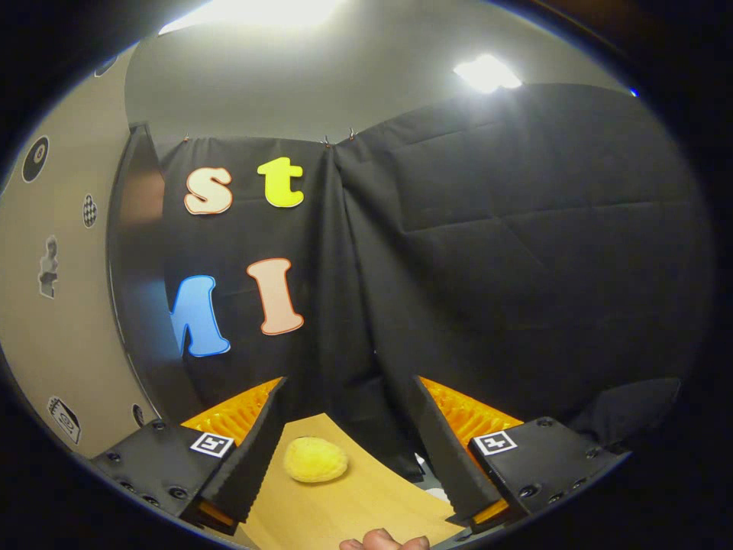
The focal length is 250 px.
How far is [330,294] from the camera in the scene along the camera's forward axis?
2.993 feet

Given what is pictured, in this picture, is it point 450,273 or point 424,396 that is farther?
point 450,273

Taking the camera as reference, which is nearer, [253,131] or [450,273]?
[450,273]

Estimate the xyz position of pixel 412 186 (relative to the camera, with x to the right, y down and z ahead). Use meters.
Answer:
(0.158, -0.334, 0.758)

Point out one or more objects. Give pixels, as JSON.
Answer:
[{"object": "table", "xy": [347, 512]}, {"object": "yellow coaster", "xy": [316, 460]}]

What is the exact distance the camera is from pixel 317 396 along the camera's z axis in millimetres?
849

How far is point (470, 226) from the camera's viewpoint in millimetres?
638

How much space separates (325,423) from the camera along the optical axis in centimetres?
66.9

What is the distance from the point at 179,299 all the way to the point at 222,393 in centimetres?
38.0

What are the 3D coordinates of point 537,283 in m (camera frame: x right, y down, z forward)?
(0.446, 0.020, 0.519)

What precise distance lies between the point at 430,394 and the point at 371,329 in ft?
2.48

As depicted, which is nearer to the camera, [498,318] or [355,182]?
[498,318]

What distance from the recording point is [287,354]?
80.3 centimetres

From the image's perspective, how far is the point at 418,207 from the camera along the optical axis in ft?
2.44

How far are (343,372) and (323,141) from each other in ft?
4.04

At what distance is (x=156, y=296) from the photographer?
1.245 feet

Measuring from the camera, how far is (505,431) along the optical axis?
6.5cm

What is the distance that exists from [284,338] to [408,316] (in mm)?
443
